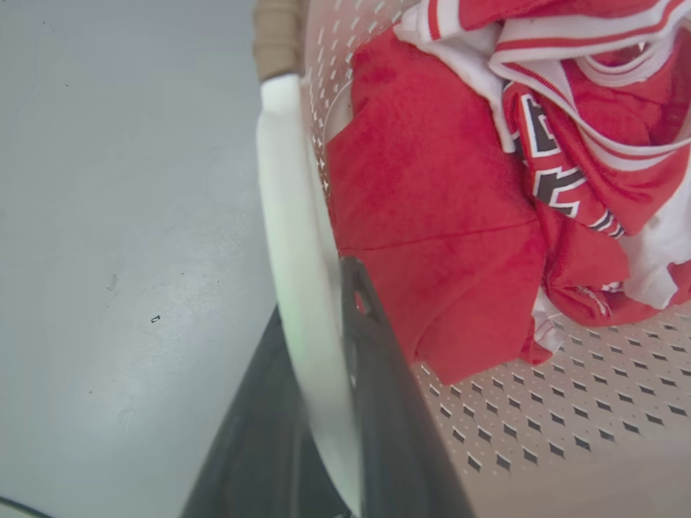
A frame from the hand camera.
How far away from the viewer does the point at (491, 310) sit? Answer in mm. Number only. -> 216
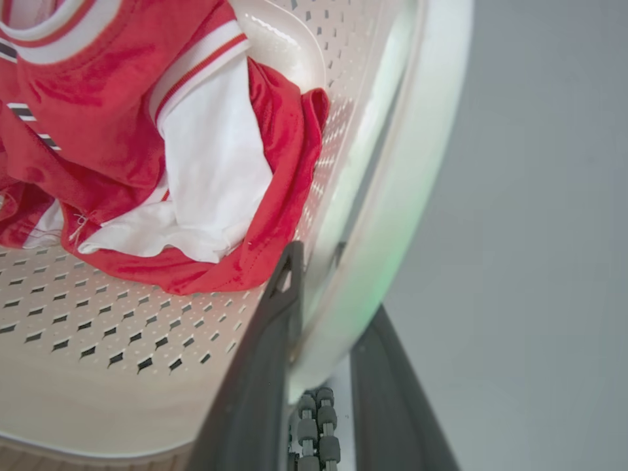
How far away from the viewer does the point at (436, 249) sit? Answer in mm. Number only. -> 397
